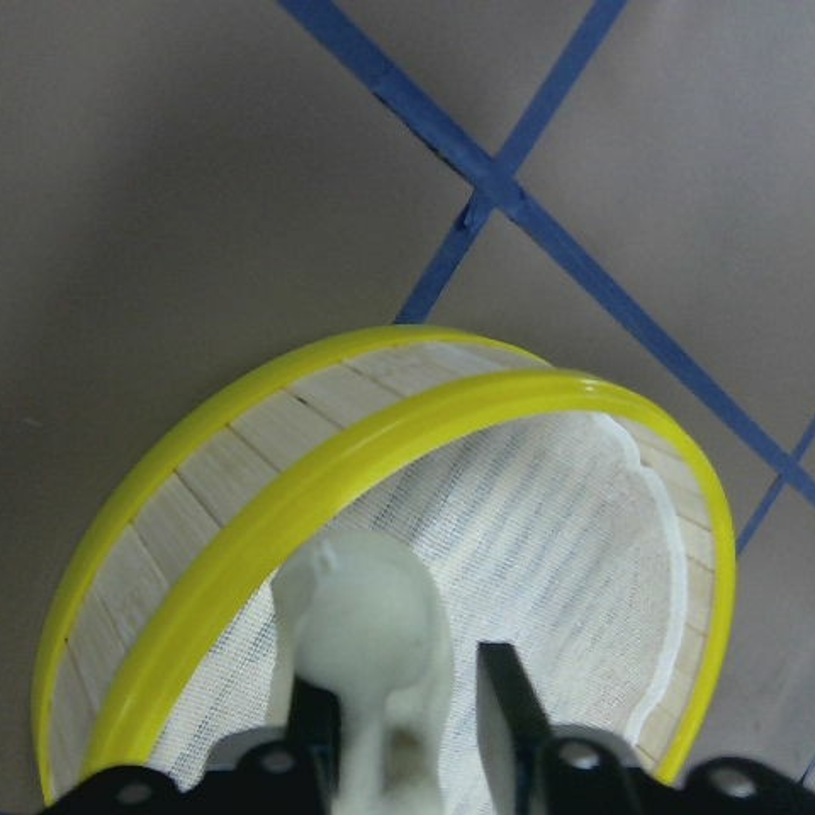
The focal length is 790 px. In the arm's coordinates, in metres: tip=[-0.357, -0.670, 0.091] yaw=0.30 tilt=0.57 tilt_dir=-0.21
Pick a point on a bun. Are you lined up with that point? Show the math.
Bun: at (359, 637)
Spot straight below the gripper: (406, 692)
Offset right in the image ≈ -0.011 m
Offset up in the image ≈ 0.018 m
Image right, in the arm's axes = (cos(yaw), sin(yaw)) = (cos(0.30), sin(0.30)) = (0.955, 0.296)
Image up, in the arm's axes = (-sin(yaw), cos(yaw)) = (-0.296, 0.955)
Move = offset right × image right + offset up × image up = -0.011 × (0.955, 0.296) + 0.018 × (-0.296, 0.955) = (-0.016, 0.014) m
New position = tip + move = (-0.357, -0.670) + (-0.016, 0.014) = (-0.373, -0.656) m
Distance to move = √((-0.016)² + 0.014²) = 0.021 m
Lined up (within 0.02 m)? 0.021 ≥ 0.02, so no
